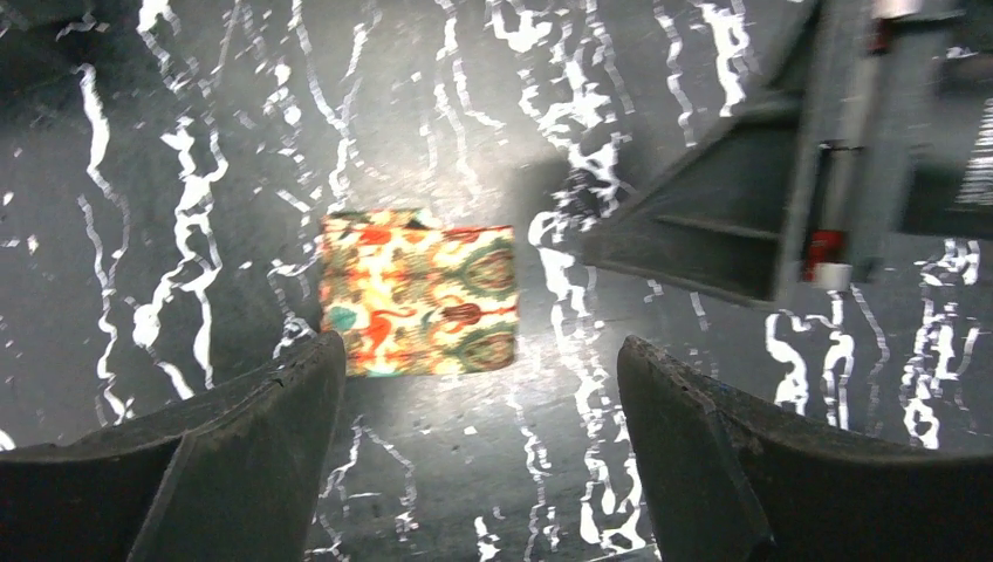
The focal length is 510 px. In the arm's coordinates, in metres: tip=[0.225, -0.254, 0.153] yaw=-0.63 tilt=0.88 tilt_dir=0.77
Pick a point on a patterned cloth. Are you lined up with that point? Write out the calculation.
Patterned cloth: pixel (418, 283)
Spot straight below the gripper: (443, 321)
Gap right in the picture ≈ -0.012 m
Gap up in the picture ≈ 0.018 m
Picture right, in the arm's axes = (cos(yaw), sin(yaw)) = (cos(-0.63), sin(-0.63)) = (0.808, -0.589)
Picture up, in the arm's axes = (-sin(yaw), cos(yaw)) = (0.589, 0.808)
Move = gap right × picture right + gap up × picture up = -0.012 × (0.808, -0.589) + 0.018 × (0.589, 0.808) = (0.001, 0.022) m
New position = tip + move = (0.225, -0.254) + (0.001, 0.022) = (0.226, -0.232) m
Distance to move = √(0.001² + 0.022²) = 0.022 m
Lined up (within 0.02 m)? 0.022 ≥ 0.02, so no
